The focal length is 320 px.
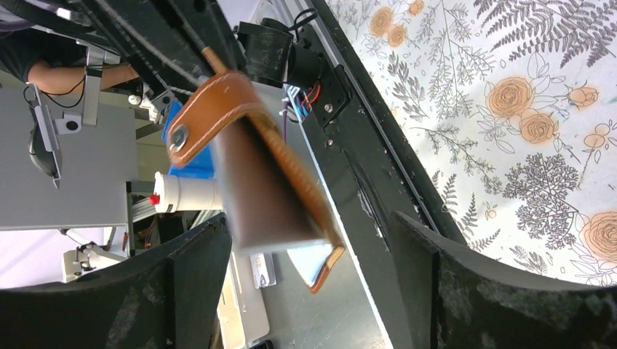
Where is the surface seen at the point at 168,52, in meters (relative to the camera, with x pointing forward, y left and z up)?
(0.176, 0.080, 0.071)

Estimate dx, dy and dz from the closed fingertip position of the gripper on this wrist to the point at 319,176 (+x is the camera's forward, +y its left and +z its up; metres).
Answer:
(0.371, -0.014, 0.021)

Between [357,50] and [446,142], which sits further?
[357,50]

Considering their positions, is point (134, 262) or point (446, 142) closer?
point (134, 262)

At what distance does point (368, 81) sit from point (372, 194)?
0.536ft

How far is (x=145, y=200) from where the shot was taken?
2.282 metres

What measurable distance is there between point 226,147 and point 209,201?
0.651 meters

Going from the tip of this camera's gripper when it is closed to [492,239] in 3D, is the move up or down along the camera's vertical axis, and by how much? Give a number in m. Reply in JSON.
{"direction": "down", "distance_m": 0.043}

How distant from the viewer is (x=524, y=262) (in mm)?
291

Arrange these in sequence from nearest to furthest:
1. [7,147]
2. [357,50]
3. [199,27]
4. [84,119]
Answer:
[199,27] → [357,50] → [84,119] → [7,147]

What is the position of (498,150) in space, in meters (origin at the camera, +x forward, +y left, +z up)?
(0.313, -0.187, 0.027)

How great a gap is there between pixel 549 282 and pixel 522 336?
0.016m

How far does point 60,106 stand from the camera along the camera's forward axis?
2.378 feet

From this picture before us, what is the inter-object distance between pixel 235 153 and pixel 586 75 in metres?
0.302

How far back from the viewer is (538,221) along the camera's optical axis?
283 mm

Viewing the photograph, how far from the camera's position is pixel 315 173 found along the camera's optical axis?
20.86 inches

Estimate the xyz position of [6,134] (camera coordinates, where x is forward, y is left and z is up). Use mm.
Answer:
(1791, 1751, 253)

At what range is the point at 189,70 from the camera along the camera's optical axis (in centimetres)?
17.9

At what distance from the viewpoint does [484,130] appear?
0.324 m

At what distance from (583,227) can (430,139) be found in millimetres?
166

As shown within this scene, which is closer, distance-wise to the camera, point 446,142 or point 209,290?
point 209,290

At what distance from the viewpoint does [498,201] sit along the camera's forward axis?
311 millimetres

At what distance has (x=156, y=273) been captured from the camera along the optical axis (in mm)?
79

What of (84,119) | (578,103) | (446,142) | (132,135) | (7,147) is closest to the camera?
(578,103)

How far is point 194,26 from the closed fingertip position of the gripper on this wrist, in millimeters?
127

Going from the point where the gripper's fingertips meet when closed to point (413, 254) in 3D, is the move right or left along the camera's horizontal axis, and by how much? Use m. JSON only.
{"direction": "right", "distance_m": 0.037}

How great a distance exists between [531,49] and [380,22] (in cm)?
20.9
